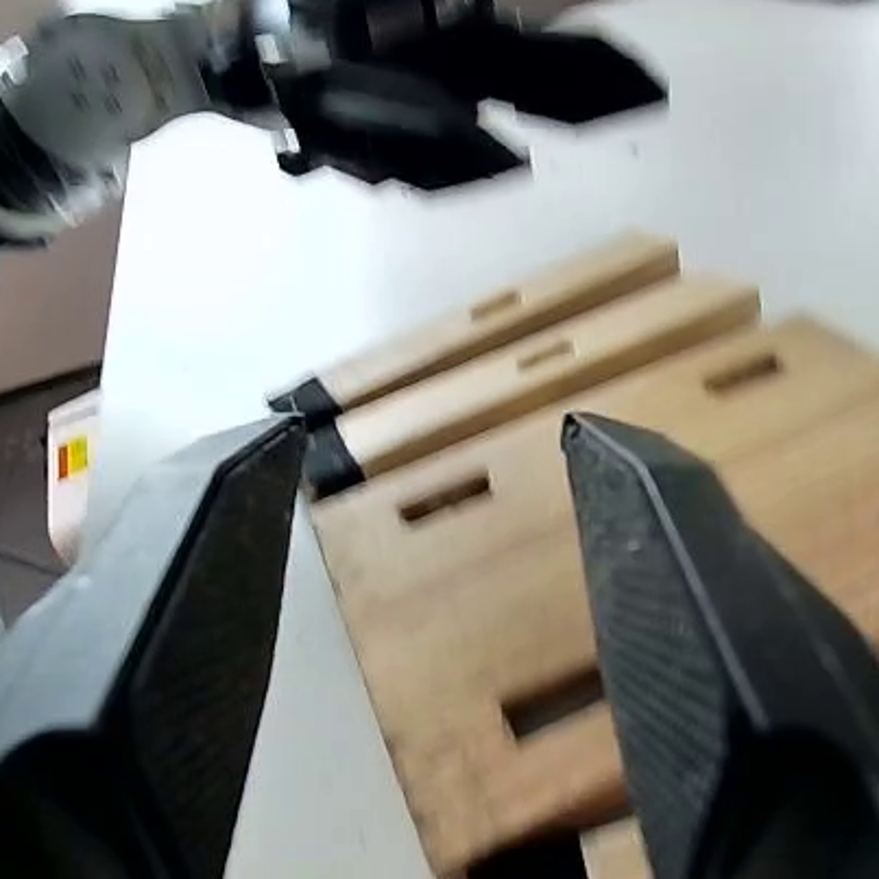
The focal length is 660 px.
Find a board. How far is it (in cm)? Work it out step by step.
Location: (624, 267)
Edge pixels: (279, 411), (675, 244)
Apparent size = √((675 - 279)² + (411 - 244)²) = 430 px
Actual size ≈ 21.6 cm
Depth = focal length · actual size / apparent size = 660 · 21.6 / 430 = 33.2 cm
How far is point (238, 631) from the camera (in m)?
0.07
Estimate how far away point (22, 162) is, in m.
0.29
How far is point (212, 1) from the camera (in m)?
0.26
